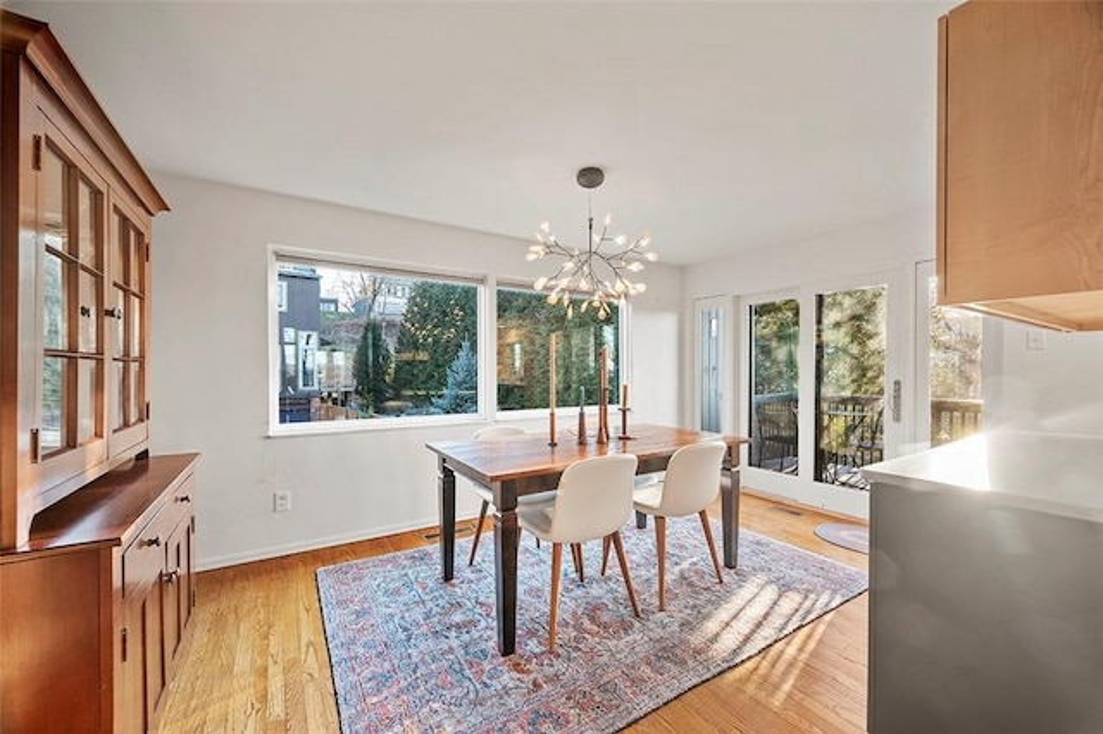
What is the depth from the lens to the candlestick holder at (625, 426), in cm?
311.1
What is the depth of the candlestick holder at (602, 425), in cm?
295.5
